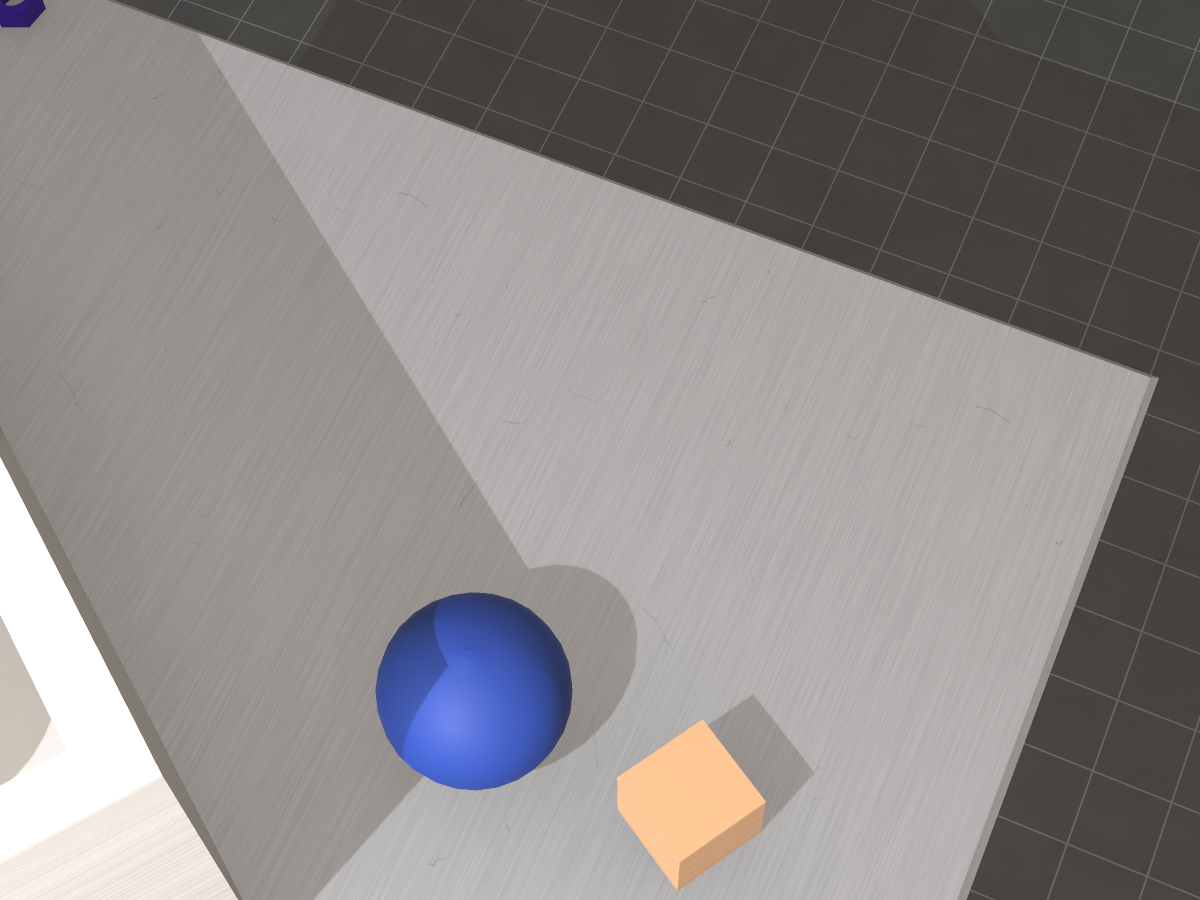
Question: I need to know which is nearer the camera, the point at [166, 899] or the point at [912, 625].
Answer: The point at [166, 899].

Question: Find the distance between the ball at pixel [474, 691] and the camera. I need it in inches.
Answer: 17.7in.

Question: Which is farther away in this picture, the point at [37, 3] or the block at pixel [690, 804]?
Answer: The point at [37, 3].

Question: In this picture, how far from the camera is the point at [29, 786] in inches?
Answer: 14.2in.

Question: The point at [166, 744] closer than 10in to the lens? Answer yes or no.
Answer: No.

